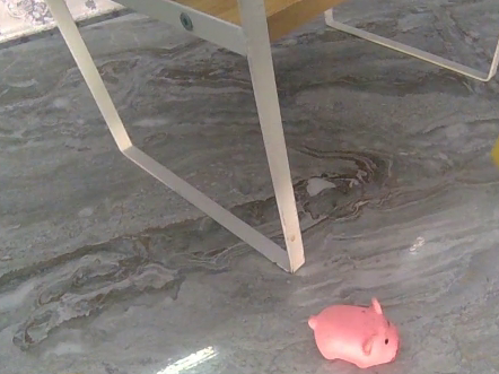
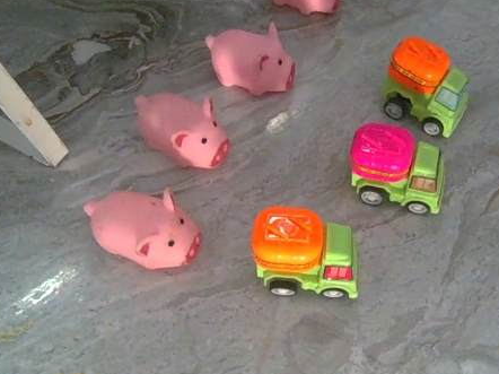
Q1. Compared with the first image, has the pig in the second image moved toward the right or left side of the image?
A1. Left

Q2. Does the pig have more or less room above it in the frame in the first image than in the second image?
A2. More

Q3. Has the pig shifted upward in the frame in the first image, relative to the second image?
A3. No

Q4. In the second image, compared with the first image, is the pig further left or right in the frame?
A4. Left

